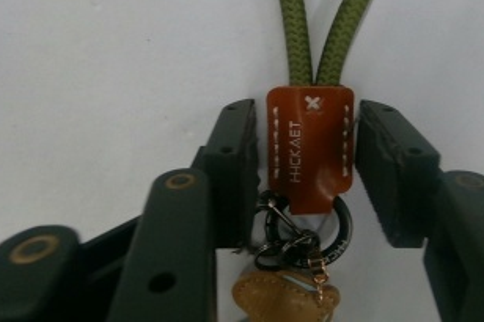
Give me a length estimate for the tag at pixel (310, 110). (Unit: centimeters) Digits only.
Answer: 3.9
how wide the tag at pixel (310, 110) is (centimeters)? Digits only.
Answer: 2.4
How far off is the tag at pixel (310, 110) from whoever took this picture (centimeters)? Digits only.
Answer: 9.9
